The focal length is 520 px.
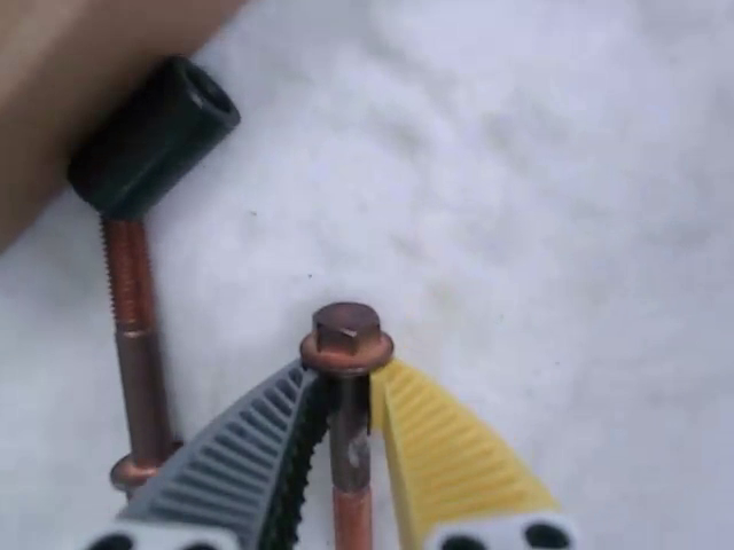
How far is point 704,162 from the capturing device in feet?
0.383

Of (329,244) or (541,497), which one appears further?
(329,244)

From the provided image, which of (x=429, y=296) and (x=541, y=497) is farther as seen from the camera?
(x=429, y=296)

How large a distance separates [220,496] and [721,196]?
12.3 cm

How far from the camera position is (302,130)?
0.123 metres

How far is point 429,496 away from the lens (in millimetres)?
87

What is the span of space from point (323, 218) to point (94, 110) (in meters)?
0.055

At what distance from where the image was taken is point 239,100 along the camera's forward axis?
123mm

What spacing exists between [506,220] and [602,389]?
0.168 feet

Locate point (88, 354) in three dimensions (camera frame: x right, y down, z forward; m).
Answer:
(-0.078, 0.022, 0.147)

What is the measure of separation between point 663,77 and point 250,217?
0.099 metres

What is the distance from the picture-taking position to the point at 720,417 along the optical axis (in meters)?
0.133

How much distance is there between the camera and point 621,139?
0.382ft

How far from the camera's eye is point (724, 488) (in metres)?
0.139

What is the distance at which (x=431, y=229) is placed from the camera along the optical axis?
0.126m

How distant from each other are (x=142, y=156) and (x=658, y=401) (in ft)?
0.455

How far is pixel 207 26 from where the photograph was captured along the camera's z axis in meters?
0.114

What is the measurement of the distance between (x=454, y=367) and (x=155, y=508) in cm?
7.8

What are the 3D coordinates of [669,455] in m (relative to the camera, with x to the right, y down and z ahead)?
(0.080, 0.047, 0.137)

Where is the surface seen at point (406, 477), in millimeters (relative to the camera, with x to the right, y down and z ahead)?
(7, 36, 92)
